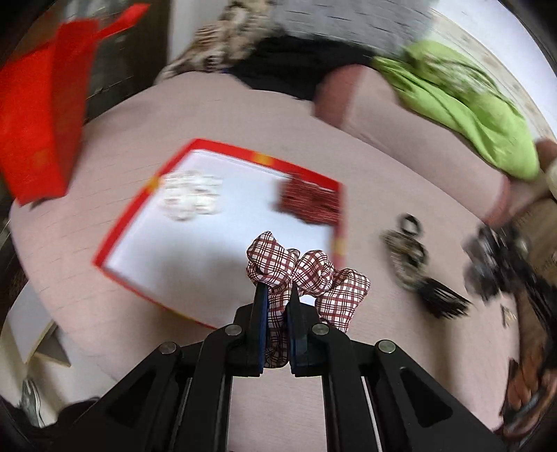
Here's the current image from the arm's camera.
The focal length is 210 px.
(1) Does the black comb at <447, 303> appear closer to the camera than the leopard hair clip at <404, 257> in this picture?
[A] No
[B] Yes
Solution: B
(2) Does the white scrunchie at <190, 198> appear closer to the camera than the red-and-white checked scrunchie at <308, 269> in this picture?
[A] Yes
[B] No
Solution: B
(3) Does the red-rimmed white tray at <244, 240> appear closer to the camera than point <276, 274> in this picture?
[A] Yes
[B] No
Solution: B
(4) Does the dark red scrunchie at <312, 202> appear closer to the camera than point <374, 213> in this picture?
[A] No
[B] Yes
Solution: B
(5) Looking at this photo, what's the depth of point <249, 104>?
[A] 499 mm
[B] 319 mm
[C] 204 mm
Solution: A
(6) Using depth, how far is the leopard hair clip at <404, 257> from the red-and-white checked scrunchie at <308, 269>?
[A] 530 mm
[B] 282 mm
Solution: B
